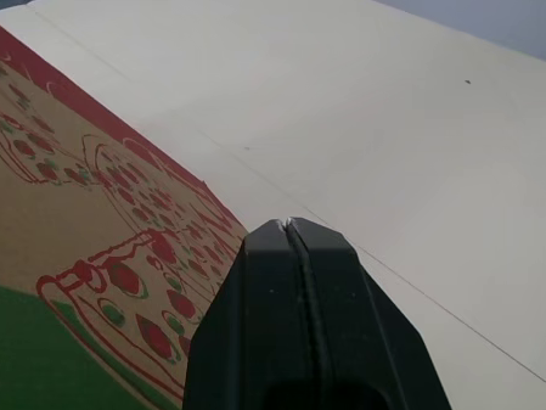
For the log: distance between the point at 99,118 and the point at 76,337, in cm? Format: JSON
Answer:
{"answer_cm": 15.1}
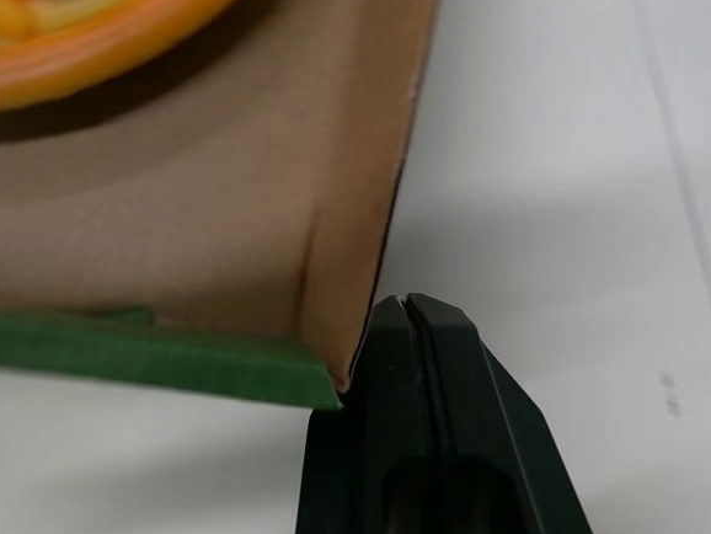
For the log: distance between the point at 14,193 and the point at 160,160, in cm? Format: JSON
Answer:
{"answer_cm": 3.2}
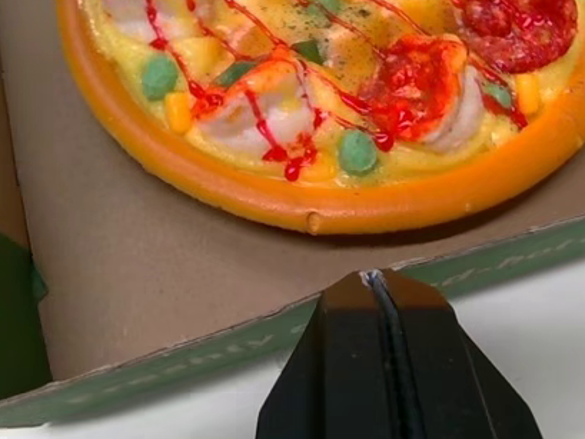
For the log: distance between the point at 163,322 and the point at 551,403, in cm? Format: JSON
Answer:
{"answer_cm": 10.2}
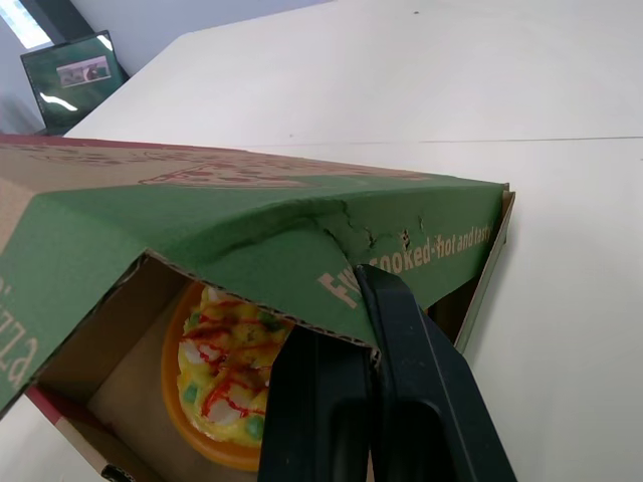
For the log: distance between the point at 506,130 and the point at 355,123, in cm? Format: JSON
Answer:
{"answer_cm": 14.2}
